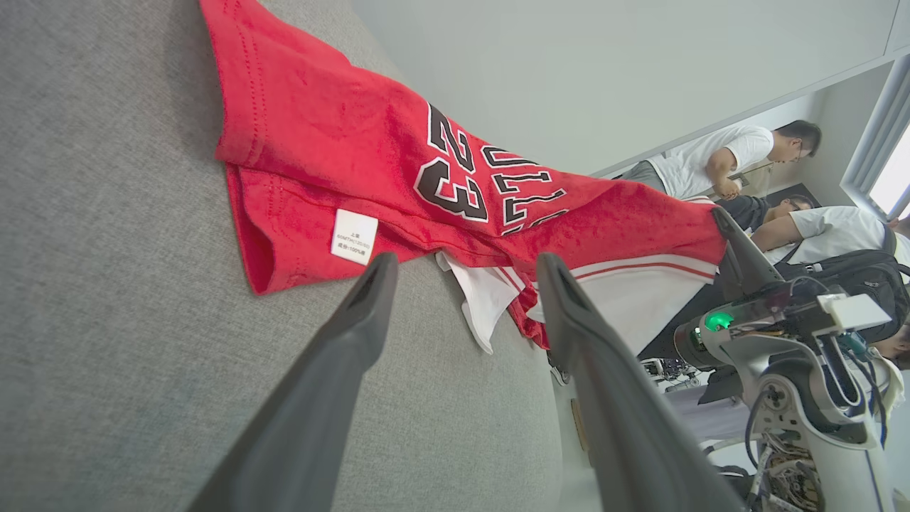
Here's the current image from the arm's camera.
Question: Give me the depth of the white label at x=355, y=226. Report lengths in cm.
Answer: 20.5

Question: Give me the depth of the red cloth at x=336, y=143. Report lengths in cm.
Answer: 19.1

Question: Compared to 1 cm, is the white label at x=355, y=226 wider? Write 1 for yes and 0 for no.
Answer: 1

